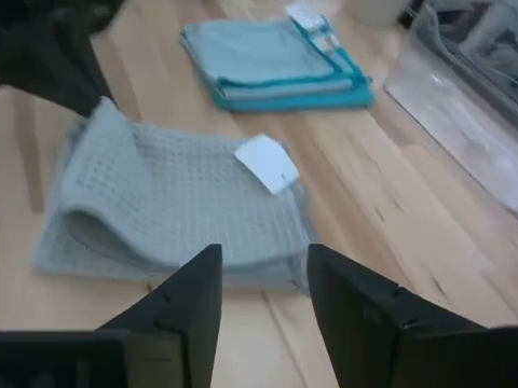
[request] What is the forward (approach-axis) distance from the jaw tips to the grey towel at pixel (172, 199)?
A) 72.6 centimeters
B) 33.8 centimeters
C) 155.8 centimeters
D) 15.8 centimeters
[reply] D) 15.8 centimeters
